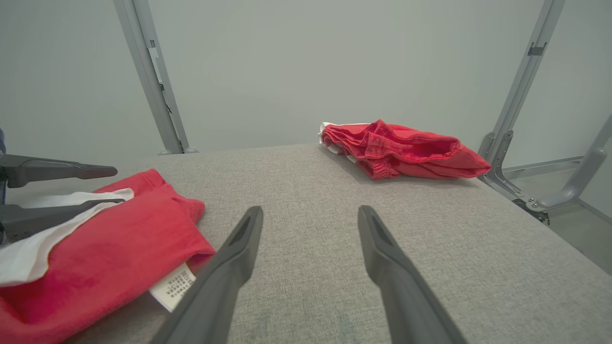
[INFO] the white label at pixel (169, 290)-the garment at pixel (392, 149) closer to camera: the white label
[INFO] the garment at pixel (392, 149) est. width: 51mm
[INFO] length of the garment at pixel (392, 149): 169mm
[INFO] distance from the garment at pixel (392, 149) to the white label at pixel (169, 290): 220mm
